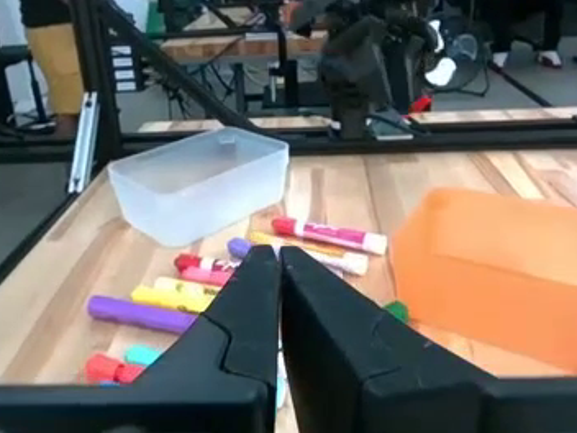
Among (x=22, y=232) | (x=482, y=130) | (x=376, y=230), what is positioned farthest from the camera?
(x=22, y=232)

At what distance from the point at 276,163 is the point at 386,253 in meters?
0.16

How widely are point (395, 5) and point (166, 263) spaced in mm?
333

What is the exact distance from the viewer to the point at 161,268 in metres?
0.52

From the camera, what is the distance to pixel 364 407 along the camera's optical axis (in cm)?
6.3

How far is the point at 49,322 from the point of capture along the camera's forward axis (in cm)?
44.2

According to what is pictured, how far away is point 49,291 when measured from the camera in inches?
19.03

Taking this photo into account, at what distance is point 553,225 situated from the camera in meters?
0.47

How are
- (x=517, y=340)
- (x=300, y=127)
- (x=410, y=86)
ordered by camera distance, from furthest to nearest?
1. (x=300, y=127)
2. (x=410, y=86)
3. (x=517, y=340)

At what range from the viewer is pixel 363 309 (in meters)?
0.08

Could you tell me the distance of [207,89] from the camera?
0.75m

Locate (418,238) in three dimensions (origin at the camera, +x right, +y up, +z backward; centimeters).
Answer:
(11.0, -1.8, -47.2)

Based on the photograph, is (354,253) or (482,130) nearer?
(354,253)

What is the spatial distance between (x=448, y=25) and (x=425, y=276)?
371.0cm

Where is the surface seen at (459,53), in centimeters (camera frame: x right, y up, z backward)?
(115.5, 111.1, -367.4)

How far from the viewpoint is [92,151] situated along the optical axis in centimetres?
71.9

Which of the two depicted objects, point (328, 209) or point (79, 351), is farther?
point (328, 209)

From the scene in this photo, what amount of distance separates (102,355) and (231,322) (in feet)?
1.14

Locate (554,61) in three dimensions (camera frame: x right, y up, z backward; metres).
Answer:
(2.014, 1.183, -4.174)

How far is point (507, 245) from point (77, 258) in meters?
0.41

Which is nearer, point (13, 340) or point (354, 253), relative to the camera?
point (13, 340)

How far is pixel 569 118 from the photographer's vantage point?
2.667 ft

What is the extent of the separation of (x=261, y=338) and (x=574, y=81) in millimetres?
4467
